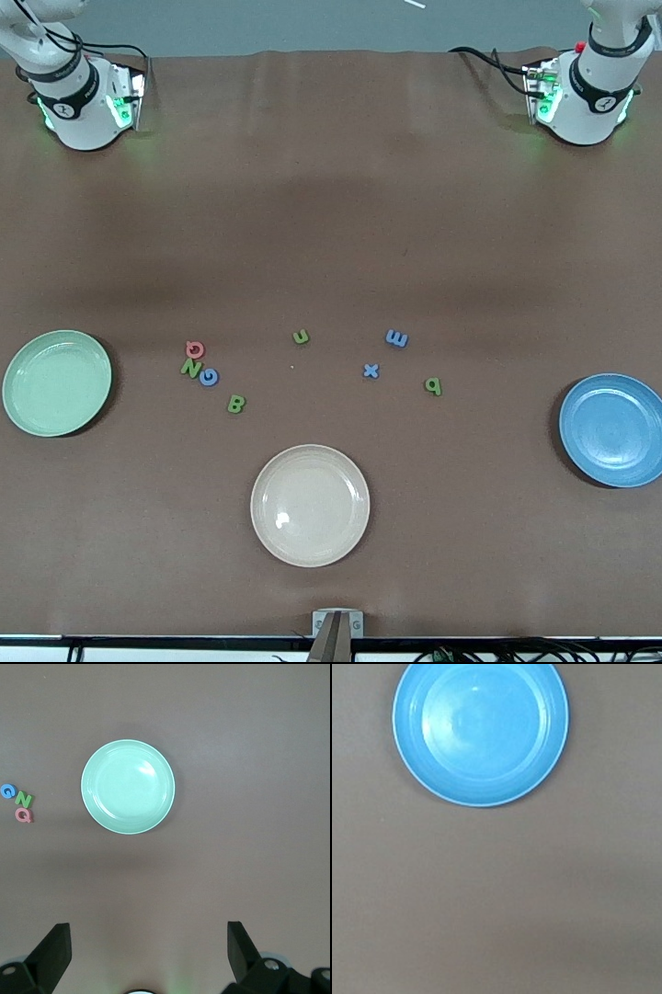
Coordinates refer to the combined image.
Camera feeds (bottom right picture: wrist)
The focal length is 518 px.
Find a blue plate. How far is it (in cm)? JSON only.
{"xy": [481, 716], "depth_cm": 60.2}
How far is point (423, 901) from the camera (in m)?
0.64
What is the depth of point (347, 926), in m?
0.65
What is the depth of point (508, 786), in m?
0.60
